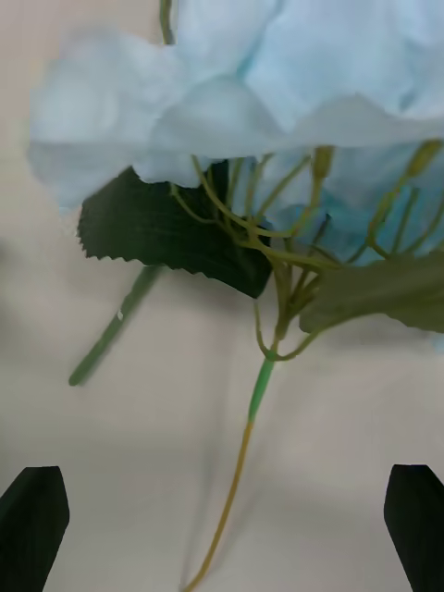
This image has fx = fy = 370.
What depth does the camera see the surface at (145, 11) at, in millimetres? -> 160 millimetres.
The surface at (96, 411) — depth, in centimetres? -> 20.0 centimetres.
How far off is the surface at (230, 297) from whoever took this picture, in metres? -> 0.175 metres.
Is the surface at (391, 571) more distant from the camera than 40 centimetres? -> No.
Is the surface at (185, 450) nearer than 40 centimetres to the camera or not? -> Yes.
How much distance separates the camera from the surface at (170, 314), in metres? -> 0.182 metres.
